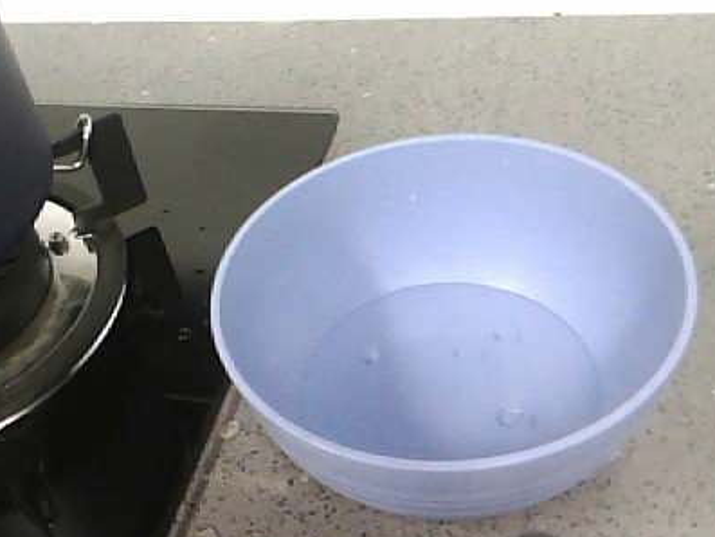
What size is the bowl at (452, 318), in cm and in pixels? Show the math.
Physical span ≈ 13.8 cm
Opposite edges: (213, 326), (692, 326)
Apparent span = 692 − 213 = 479 px
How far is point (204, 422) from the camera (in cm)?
34.2
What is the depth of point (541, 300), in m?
0.336
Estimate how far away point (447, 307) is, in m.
0.346
